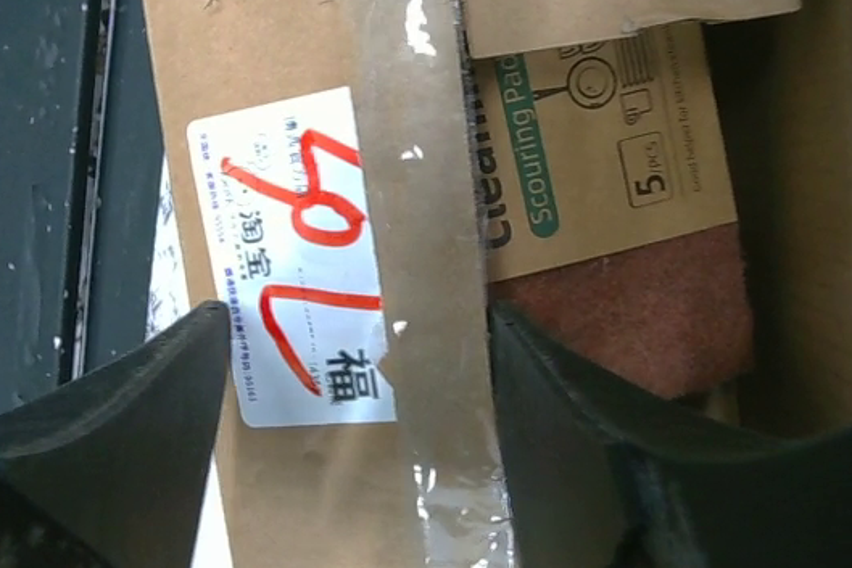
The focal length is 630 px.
**How wide is the printed label near column 279, row 177 from the gripper's point of view? Don't use digits.**
Four centimetres

**The printed label near column 279, row 177 length? Don't use digits.**
Seven centimetres

**Please tell me the depth of the printed label near column 279, row 177 as seen from the camera. Don't use digits.**
Fourteen centimetres

